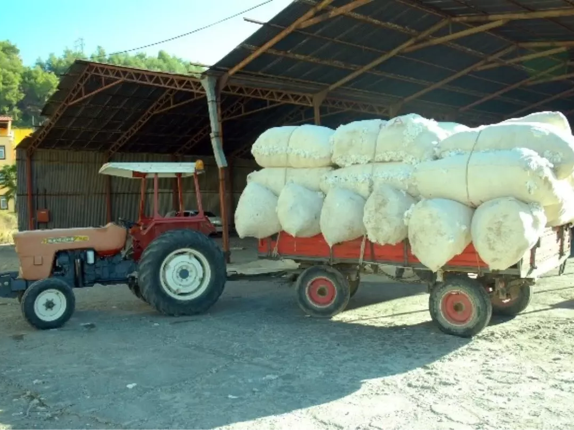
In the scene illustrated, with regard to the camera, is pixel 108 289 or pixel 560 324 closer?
pixel 560 324

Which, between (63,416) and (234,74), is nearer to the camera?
(63,416)

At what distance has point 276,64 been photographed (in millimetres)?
15117

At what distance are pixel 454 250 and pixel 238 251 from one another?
45.0 ft

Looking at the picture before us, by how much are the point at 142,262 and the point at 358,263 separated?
3.04 metres

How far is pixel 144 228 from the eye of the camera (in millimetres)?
8871

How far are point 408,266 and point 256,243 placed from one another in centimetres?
1531

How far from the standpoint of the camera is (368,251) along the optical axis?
7522 millimetres

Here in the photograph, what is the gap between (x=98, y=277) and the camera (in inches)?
331

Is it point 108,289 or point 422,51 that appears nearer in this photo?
point 108,289

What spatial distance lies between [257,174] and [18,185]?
58.4 feet

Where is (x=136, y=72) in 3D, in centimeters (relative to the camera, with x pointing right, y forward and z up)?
(-450, 1693, 427)

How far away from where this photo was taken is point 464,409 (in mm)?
4464

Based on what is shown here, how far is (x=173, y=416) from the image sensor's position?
14.8 ft

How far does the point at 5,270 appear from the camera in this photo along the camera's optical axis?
15953 millimetres

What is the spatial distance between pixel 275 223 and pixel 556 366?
13.4ft

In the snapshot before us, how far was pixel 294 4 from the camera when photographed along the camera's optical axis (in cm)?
1231

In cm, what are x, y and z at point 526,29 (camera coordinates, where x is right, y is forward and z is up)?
(630, 1489, 489)

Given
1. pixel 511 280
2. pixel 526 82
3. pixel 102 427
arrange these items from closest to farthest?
pixel 102 427
pixel 511 280
pixel 526 82

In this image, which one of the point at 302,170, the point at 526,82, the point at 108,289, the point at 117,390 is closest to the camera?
the point at 117,390

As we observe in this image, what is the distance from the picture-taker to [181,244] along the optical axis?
26.9 feet

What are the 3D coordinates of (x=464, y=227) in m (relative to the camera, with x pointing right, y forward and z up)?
(1.96, 6.25, -0.14)

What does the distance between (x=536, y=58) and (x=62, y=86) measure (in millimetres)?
15367
